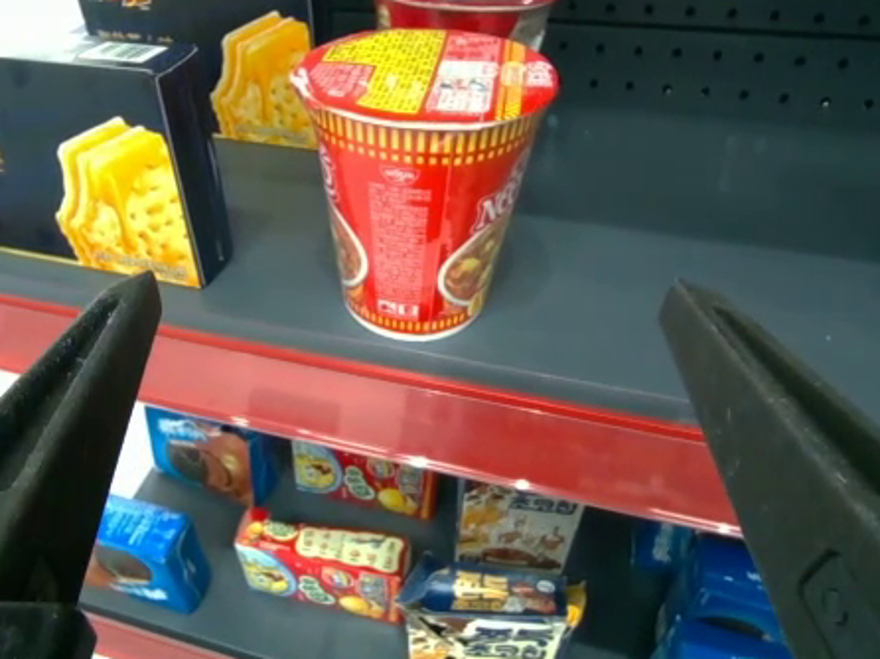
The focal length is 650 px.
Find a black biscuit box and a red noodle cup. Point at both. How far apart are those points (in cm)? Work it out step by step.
Black biscuit box: pixel (54, 139), depth: about 26.3 cm
Red noodle cup: pixel (427, 99), depth: about 20.6 cm
Gap across the image: about 14.7 cm
Depth gap = 26.3 - 20.6 = 5.7 cm
Total distance = sqrt(gap across the image^2 + depth gap^2) = sqrt(14.7^2 + 5.7^2) = 15.8 cm
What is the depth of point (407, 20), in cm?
28.9
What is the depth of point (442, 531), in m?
0.613
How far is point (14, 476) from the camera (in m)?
0.082
